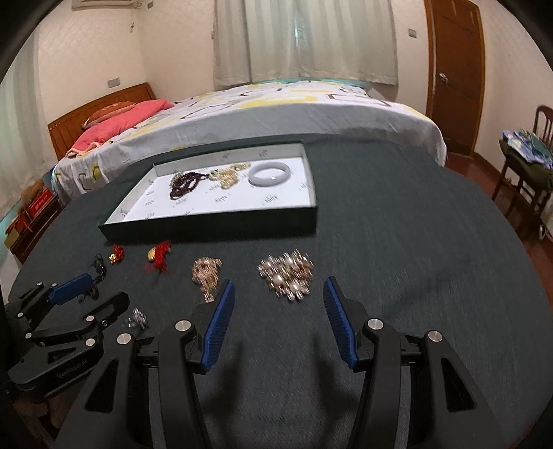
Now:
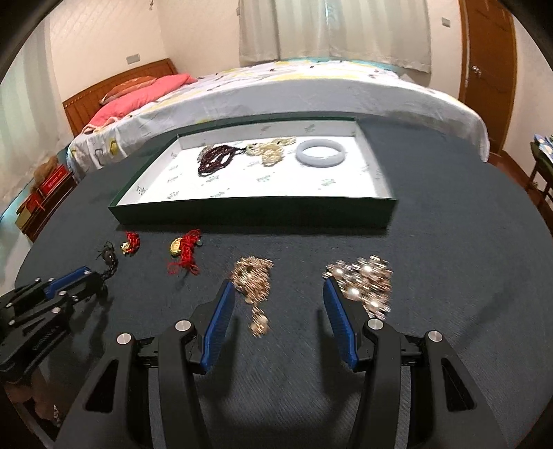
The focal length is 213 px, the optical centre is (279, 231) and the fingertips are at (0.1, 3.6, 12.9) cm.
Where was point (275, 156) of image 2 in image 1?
[231, 180]
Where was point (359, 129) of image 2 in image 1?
[304, 150]
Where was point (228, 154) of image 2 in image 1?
[195, 180]
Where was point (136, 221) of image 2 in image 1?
[120, 237]
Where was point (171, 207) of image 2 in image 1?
[148, 224]
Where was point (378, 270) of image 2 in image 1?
[299, 261]
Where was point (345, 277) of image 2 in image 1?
[273, 268]
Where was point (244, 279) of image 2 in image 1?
[199, 274]
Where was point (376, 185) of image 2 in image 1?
[310, 197]
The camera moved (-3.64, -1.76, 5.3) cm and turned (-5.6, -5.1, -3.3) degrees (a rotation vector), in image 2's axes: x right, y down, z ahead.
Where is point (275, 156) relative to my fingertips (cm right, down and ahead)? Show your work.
Same point in image 1: (231, 180)
Lens distortion: too large to triangulate
Depth by eye ≈ 26.6 cm
Right of the camera ≈ -0.5 cm
Down from the camera ≈ -9.9 cm
From the fingertips = (right, down, depth) - fingertips = (-0.5, -9.9, 26.6) - (0.1, 3.6, 12.9) = (-0.6, -13.5, 13.7) cm
Between the fingers? no
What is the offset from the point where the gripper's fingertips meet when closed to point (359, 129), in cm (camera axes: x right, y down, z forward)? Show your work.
Same point in image 1: (304, 150)
Lens distortion: too large to triangulate
Depth by eye ≈ 27.2 cm
Right of the camera ≈ 11.9 cm
Down from the camera ≈ -15.1 cm
From the fingertips = (right, down, depth) - fingertips = (11.9, -15.1, 27.2) - (0.1, 3.6, 12.9) = (11.8, -18.7, 14.3) cm
Between the fingers? no
